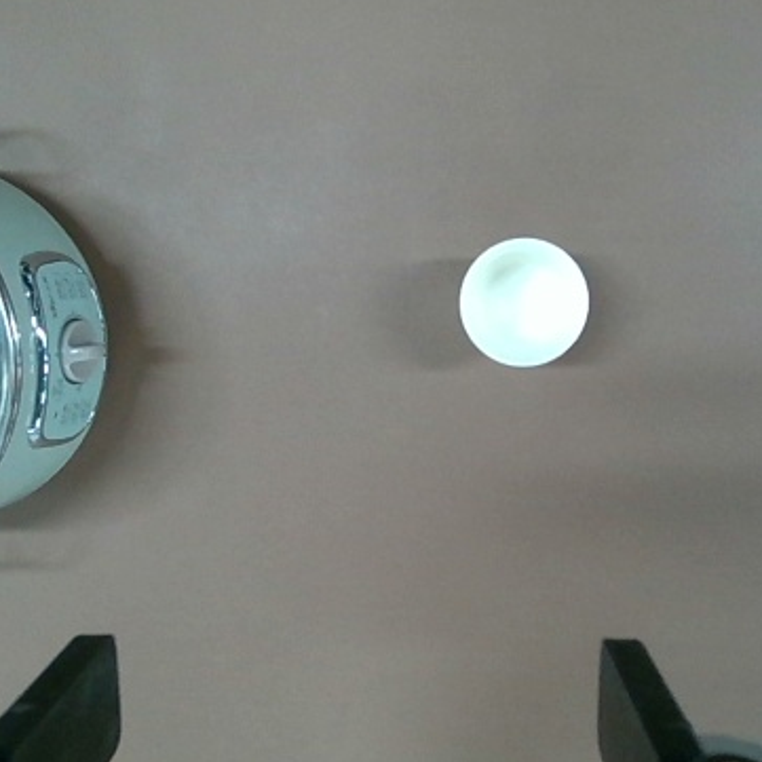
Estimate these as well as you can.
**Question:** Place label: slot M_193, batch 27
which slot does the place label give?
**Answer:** The label gives slot M_193.

**Question:** Ignore everything else; how wide is the cup at column 524, row 302? (in inches)
**Answer:** Something like 3.2 inches.

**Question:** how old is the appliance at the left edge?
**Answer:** Can't tell from the photo.

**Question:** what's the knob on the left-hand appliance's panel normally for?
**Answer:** It's normally turned to choose a setting on the appliance.

**Question:** how far away is the cup at column 524, row 302 from the camera in this shot
(in inches)
**Answer:** Close to 20.6 inches.

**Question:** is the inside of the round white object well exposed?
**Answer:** No, much of its inside is blown out to near pure white.

